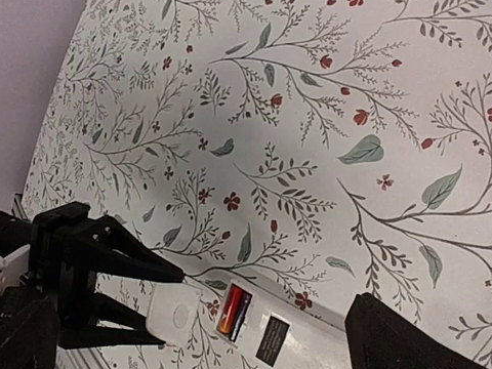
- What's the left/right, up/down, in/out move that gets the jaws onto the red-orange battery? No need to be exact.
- 2 cm to the right; 15 cm down; 11 cm forward
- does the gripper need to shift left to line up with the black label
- No
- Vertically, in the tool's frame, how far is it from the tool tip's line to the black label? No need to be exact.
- 12 cm down
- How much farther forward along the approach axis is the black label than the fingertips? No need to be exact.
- Approximately 8 cm
